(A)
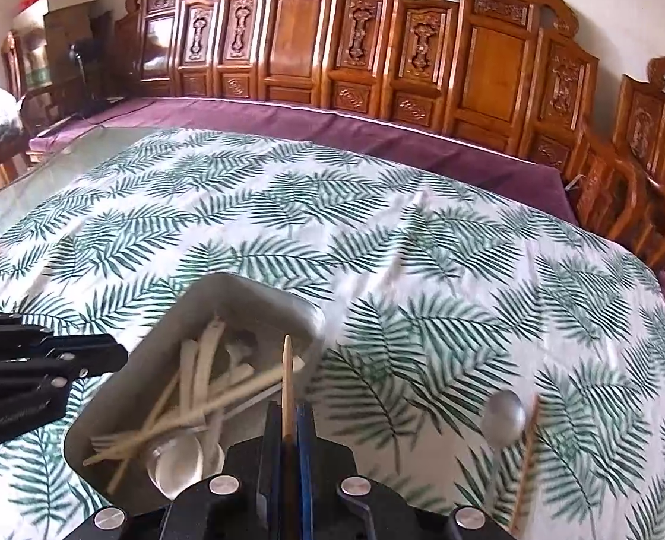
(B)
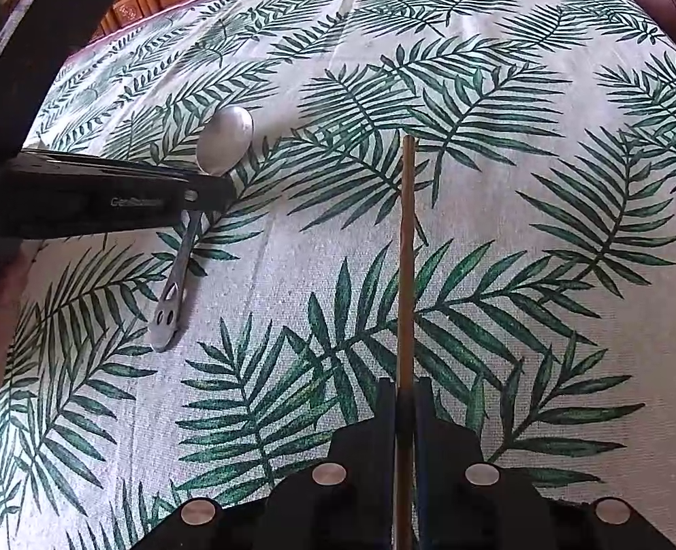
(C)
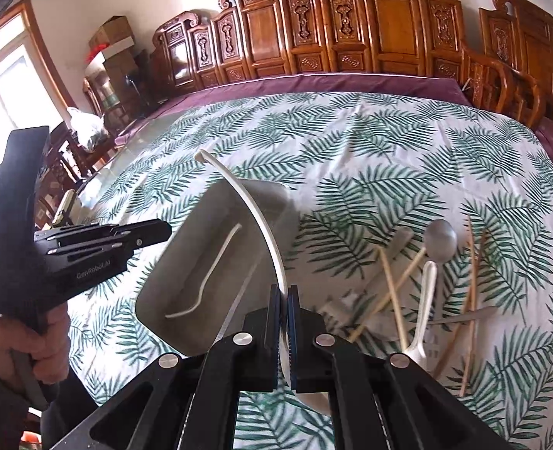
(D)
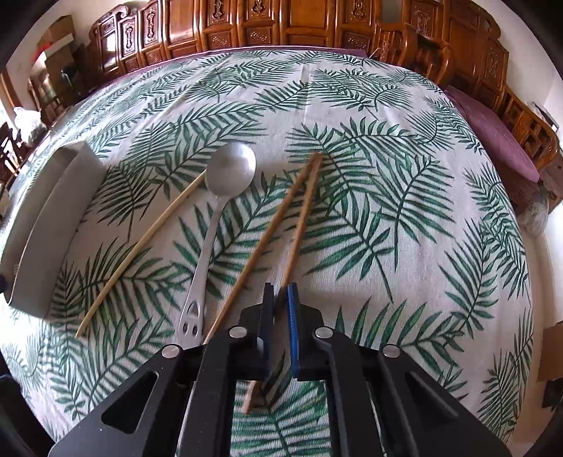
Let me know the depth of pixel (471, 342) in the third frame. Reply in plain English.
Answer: Pixel (471, 342) in the third frame appears at a camera distance of 151 millimeters.
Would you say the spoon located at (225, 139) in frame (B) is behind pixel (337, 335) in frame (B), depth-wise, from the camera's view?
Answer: Yes
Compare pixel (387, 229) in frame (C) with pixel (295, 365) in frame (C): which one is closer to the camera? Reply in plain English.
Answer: Of pixel (387, 229) in frame (C) and pixel (295, 365) in frame (C), the one in front from the camera's view is pixel (295, 365) in frame (C).
